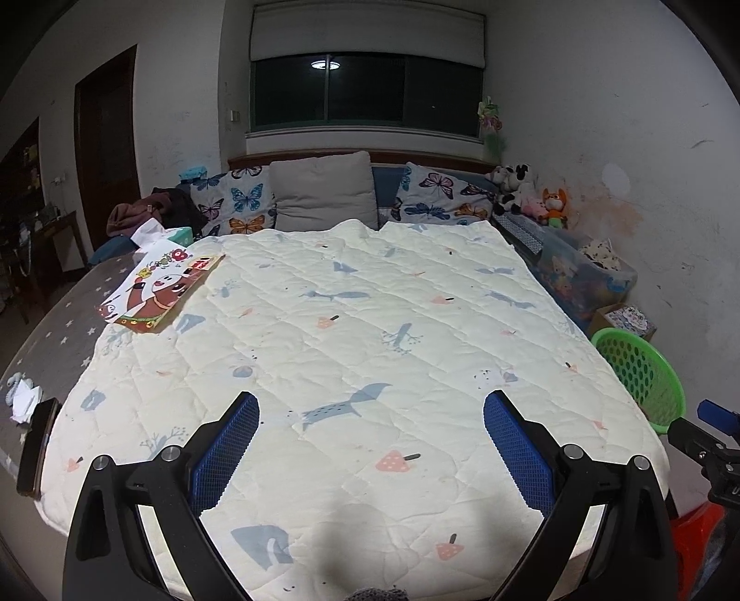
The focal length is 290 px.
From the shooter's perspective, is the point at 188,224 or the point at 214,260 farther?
the point at 188,224

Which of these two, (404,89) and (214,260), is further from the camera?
(404,89)

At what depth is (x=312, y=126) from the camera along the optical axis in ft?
6.537

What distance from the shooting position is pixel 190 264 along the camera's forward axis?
0.499m

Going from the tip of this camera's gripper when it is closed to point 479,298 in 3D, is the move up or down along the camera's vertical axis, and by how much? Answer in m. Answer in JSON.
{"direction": "up", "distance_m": 0.061}

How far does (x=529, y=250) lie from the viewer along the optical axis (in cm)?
127.2

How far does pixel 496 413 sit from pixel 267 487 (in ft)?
0.639

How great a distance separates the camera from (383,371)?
308 mm

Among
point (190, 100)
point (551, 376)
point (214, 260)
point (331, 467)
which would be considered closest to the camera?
point (331, 467)

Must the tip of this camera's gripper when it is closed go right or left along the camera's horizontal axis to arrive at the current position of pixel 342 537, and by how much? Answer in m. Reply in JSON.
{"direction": "left", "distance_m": 0.020}

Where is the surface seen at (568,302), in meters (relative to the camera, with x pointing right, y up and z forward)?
(0.820, 0.050, 0.965)

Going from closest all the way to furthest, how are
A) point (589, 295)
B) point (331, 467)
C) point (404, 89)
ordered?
point (331, 467) → point (589, 295) → point (404, 89)

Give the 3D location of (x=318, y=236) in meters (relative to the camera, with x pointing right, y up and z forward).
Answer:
(-0.116, 0.177, 0.626)

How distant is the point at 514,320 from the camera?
1.290 ft

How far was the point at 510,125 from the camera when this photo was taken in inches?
62.35

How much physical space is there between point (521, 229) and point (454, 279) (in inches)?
47.14

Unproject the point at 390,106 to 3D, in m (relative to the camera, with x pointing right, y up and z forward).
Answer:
(0.185, 1.799, 1.982)

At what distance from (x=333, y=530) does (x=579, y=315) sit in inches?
45.09

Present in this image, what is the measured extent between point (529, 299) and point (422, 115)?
2343 mm

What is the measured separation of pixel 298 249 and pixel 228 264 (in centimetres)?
14.8

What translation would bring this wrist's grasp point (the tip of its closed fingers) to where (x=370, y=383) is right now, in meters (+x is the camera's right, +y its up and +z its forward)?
(0.002, -0.037, 0.164)

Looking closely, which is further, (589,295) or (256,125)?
(256,125)

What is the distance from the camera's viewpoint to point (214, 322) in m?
0.369

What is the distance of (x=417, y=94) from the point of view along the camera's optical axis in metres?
1.902

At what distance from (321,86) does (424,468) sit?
2685mm

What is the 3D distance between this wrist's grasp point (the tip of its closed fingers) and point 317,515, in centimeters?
13.6

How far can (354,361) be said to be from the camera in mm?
319
